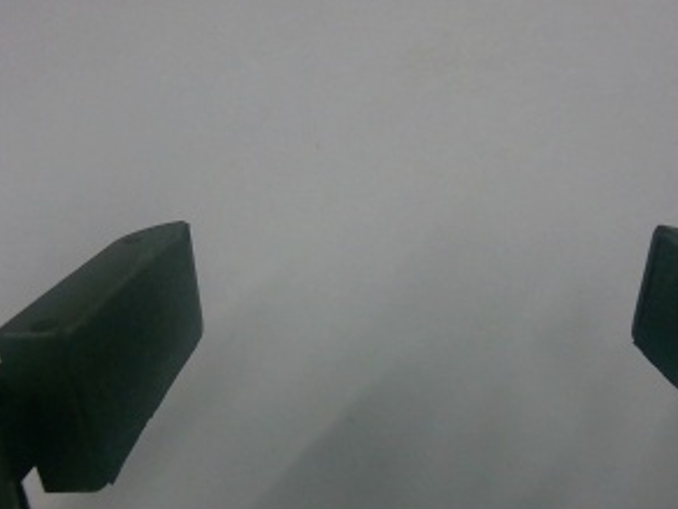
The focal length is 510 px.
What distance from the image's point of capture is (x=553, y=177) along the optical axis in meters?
0.17

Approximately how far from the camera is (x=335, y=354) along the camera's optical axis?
0.14 metres

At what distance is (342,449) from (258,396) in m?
0.03

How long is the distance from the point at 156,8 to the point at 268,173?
155mm

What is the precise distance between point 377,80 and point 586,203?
0.340ft

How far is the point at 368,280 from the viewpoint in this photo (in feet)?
0.52

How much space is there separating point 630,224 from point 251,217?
127 mm

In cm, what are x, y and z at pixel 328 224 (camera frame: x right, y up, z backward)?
(-0.3, 1.0, -17.3)

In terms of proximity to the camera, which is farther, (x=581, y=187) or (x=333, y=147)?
(x=333, y=147)

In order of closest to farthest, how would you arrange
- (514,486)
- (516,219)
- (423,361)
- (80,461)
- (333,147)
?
(80,461), (514,486), (423,361), (516,219), (333,147)

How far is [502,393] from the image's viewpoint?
0.430 feet

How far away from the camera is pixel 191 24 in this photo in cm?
26.6

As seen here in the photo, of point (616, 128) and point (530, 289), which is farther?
point (616, 128)

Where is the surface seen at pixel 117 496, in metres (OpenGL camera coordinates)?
(-0.055, -0.060, -0.129)

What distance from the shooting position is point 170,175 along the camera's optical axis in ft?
0.65

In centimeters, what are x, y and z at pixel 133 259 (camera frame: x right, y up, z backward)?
(-3.3, -0.1, -8.6)

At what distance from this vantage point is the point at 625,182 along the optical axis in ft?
0.54

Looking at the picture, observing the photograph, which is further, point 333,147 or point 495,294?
point 333,147

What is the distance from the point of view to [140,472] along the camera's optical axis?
0.433 ft

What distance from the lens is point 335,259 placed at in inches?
6.46

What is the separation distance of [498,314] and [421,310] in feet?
0.07

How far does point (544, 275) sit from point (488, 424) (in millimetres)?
50

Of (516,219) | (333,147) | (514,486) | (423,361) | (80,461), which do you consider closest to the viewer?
(80,461)
